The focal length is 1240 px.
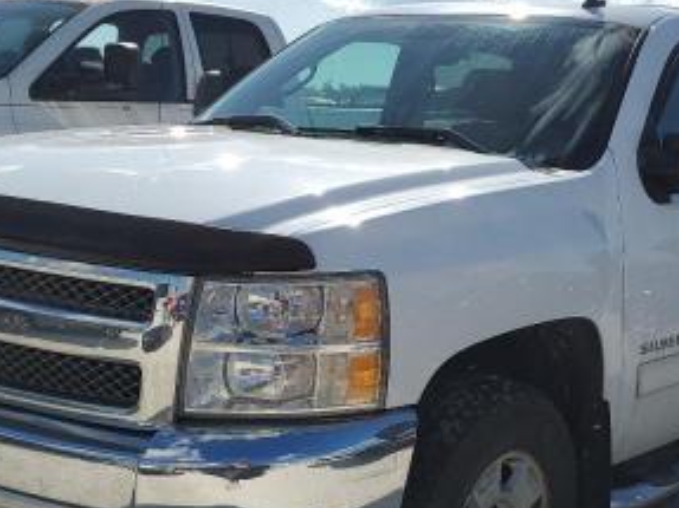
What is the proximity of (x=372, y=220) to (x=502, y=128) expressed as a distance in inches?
40.1

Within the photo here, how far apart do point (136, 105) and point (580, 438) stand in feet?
15.0

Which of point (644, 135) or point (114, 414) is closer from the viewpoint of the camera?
point (114, 414)

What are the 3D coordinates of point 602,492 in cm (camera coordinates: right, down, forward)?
(78, 71, 360)

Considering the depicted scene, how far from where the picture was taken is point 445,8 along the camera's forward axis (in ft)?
15.2

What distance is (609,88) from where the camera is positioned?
3.80 meters

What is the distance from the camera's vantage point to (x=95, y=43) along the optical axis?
742 centimetres

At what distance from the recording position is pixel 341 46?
15.1ft

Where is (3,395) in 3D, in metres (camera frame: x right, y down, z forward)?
(-0.78, 0.33, 2.95)

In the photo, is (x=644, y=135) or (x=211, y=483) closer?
(x=211, y=483)

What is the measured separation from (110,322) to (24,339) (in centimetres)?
25

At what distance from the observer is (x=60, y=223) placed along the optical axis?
284cm

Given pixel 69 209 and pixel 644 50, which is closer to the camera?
pixel 69 209

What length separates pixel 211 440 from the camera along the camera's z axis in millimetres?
2682

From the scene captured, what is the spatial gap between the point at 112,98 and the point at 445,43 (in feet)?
11.6

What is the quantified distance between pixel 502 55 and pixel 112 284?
180cm

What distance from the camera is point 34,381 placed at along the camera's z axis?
9.57 feet

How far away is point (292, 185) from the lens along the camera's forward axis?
3056 millimetres

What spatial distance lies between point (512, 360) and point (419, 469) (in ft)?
1.90

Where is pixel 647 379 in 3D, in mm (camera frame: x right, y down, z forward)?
(950, 386, 3759)

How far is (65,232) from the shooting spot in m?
2.82
